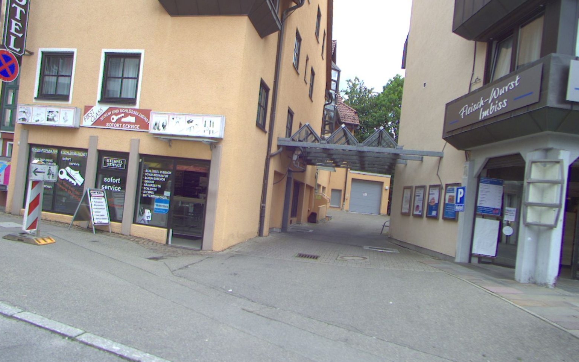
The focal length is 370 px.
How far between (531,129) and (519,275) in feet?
8.64

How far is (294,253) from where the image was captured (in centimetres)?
933

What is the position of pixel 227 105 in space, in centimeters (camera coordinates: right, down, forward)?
(-149, -173, 885)

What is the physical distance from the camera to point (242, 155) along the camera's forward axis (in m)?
9.39

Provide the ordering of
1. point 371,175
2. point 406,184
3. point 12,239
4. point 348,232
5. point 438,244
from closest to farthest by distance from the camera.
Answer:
point 12,239 < point 438,244 < point 406,184 < point 348,232 < point 371,175

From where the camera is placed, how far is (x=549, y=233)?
276 inches

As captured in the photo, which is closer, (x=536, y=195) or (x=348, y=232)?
(x=536, y=195)

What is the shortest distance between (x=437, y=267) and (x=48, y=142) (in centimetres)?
1026

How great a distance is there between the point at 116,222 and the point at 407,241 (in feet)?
30.1

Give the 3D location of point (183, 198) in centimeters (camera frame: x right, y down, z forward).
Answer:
(-333, 52, 1146)

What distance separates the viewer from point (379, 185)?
1197 inches

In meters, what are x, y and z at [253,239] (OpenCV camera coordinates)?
(-1.06, 1.64, 10.75)

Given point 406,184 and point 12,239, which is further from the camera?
point 406,184

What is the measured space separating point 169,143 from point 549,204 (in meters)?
8.00

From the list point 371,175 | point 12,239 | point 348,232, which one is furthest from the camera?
point 371,175

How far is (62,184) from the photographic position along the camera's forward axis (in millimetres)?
11171

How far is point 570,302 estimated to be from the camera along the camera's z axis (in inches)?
235

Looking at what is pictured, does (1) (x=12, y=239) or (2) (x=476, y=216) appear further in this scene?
(2) (x=476, y=216)

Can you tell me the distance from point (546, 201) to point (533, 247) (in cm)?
86

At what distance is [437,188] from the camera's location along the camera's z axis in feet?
36.5

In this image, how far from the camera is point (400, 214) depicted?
1367 centimetres

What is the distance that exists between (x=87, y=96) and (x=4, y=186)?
4400mm

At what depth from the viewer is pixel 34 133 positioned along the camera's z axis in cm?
991
